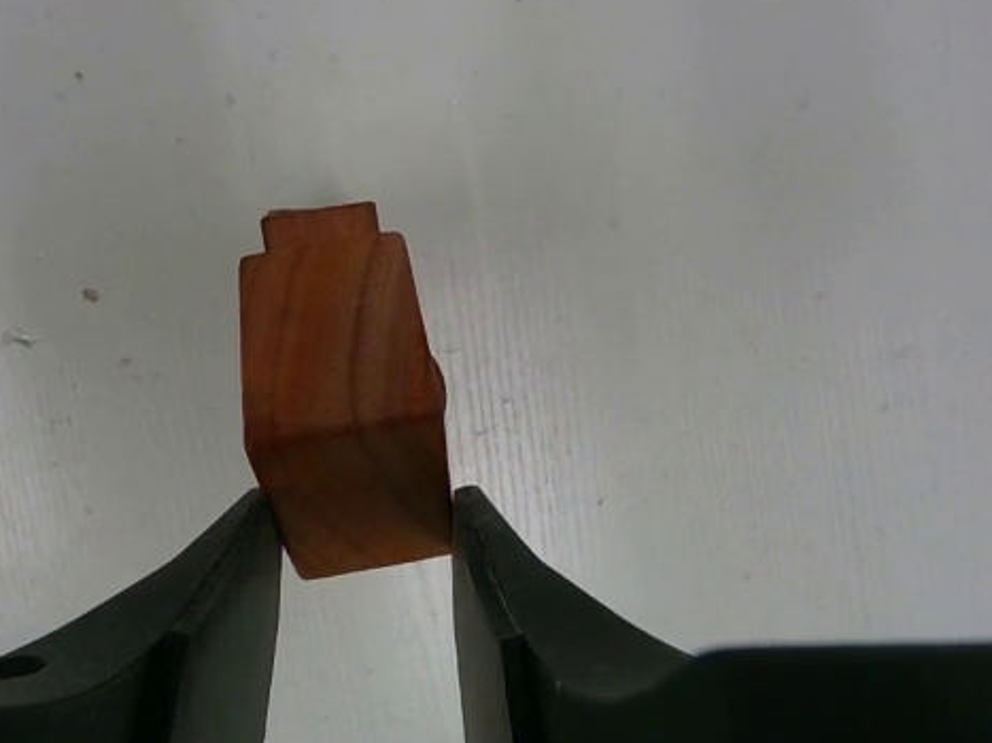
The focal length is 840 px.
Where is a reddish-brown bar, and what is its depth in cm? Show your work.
Pixel: (343, 387)
Endpoints: (243, 399), (439, 380)
Size in the image = sqrt((439 - 243)^2 + (399 - 380)^2) = 197 px
Actual size: about 3.0 cm
Depth = focal length * actual size / size in the image = 840 * 3.0 / 197 = 12.8 cm
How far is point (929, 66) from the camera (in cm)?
29.1
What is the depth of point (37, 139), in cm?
27.1
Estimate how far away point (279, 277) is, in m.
0.142
